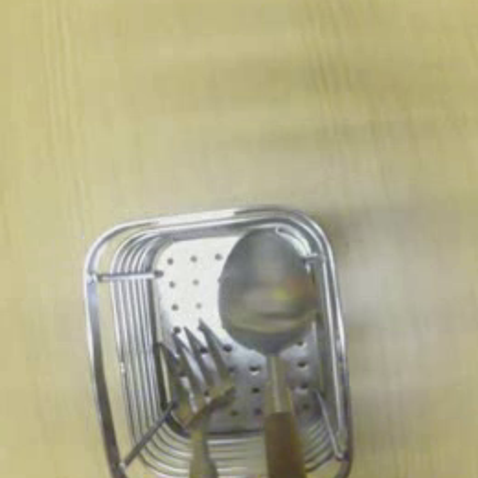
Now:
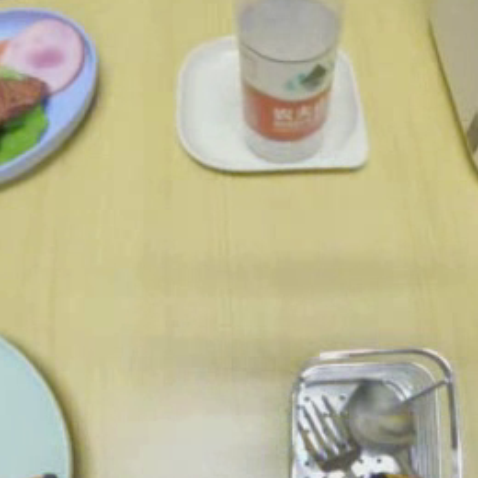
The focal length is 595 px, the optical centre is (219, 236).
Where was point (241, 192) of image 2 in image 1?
out of view
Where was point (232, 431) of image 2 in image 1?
[90, 303]
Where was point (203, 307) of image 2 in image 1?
[37, 145]
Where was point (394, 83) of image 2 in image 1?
out of view
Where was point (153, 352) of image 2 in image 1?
out of view
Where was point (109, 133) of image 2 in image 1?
out of view
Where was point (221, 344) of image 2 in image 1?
[63, 190]
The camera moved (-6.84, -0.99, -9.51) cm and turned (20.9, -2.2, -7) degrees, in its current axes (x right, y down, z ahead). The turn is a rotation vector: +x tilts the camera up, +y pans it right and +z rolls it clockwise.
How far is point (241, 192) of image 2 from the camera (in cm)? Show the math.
In image 1: out of view, so can't triangulate
Estimated depth: about 42.3 cm
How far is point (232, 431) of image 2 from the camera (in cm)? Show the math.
In image 1: (90, 303)
Lens distortion: too large to triangulate
Estimated depth: about 34.1 cm
